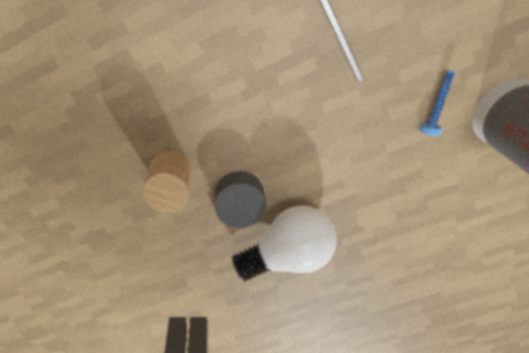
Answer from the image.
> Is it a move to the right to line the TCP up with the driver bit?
Yes.
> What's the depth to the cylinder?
The depth is 299 mm.
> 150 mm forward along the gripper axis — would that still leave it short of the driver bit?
Yes.
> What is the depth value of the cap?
It's about 324 mm away.
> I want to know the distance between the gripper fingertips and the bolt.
Roughly 255 mm.
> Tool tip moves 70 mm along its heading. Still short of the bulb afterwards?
Yes.
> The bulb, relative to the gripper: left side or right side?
Right.
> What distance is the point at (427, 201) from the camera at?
350 mm.
